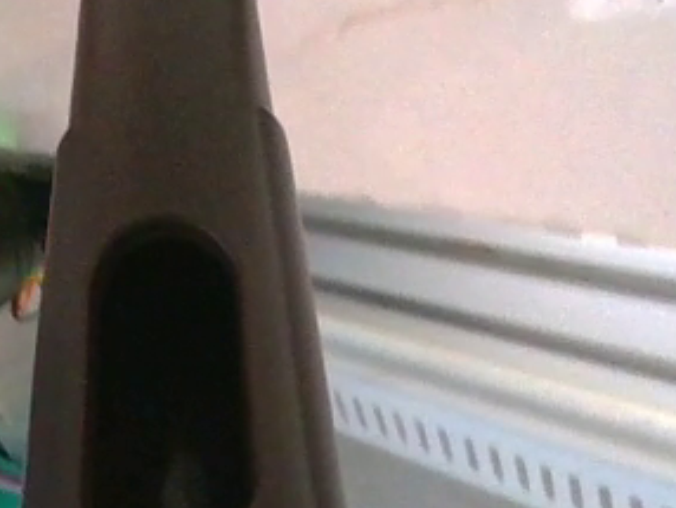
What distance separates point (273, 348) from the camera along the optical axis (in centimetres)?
6.8

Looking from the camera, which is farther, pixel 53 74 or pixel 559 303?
pixel 53 74

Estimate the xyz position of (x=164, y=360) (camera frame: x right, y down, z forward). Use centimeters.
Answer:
(-1.3, 0.8, 6.9)

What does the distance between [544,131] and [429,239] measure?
2.64 inches

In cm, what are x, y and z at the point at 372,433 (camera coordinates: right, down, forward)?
(1.4, 7.8, 40.9)

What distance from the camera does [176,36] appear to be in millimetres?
91

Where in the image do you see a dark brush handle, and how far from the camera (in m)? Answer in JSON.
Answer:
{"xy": [166, 383], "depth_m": 0.068}

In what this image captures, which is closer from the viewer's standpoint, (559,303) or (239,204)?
(239,204)

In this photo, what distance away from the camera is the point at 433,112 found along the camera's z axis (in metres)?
0.284

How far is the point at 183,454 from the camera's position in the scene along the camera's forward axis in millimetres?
64

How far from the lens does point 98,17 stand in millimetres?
94

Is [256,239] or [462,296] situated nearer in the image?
[256,239]

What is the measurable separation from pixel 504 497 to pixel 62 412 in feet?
1.089

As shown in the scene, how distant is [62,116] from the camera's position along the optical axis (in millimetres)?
429

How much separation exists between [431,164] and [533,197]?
0.035 m

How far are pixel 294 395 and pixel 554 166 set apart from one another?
0.703ft

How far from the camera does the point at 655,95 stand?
9.36 inches

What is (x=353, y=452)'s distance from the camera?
43.1 cm
